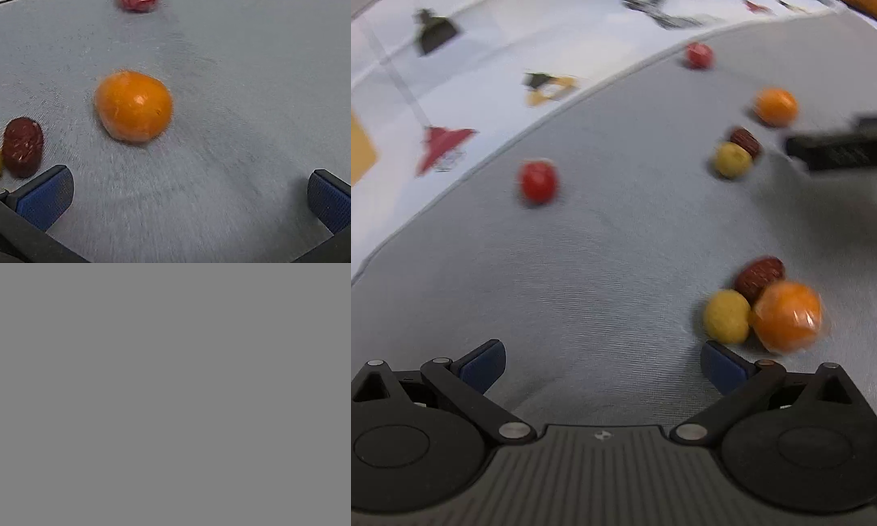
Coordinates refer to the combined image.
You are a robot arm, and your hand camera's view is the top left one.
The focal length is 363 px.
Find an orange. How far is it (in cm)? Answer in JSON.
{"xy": [133, 107], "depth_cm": 16.7}
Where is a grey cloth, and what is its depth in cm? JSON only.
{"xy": [291, 51], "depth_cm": 23.3}
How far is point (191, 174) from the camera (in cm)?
16.3
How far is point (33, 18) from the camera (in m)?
0.26
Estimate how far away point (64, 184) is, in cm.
12.3
